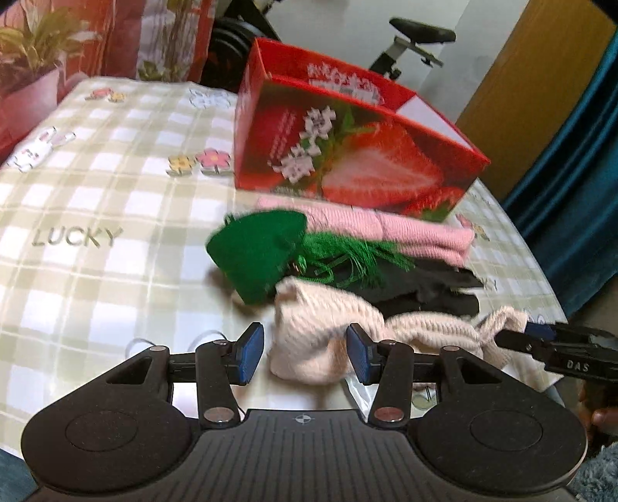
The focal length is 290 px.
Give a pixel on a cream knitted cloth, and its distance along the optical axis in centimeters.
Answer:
[321, 332], 15.1 centimeters

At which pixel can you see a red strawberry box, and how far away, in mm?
(348, 155), 282 mm

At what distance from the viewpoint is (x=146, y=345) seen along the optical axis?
0.566 ft

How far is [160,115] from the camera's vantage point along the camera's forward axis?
0.343m

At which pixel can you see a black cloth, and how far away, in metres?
[425,286], 0.244 metres

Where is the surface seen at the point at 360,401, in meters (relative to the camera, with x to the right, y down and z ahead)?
(0.041, 0.102, 0.189)

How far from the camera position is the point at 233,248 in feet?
0.616

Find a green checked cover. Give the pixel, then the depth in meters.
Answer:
(97, 216), 0.214 meters

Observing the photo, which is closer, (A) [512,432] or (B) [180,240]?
(A) [512,432]

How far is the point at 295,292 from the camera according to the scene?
0.550ft

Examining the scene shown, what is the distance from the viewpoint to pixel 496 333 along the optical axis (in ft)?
0.752

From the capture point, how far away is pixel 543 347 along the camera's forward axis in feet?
0.583

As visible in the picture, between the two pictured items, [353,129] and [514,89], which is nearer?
[353,129]

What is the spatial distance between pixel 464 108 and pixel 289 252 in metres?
0.858

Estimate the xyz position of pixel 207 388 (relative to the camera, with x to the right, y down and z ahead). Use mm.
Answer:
(-27, 35, 71)

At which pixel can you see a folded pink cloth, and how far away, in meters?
(386, 228), 0.300 meters

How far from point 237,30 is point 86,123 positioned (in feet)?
2.721

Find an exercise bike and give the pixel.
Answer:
(410, 43)

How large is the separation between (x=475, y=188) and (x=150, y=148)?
65.9cm

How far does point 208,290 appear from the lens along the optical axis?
0.216 metres

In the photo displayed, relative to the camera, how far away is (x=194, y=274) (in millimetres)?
219

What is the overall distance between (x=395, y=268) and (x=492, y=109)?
2.458 feet
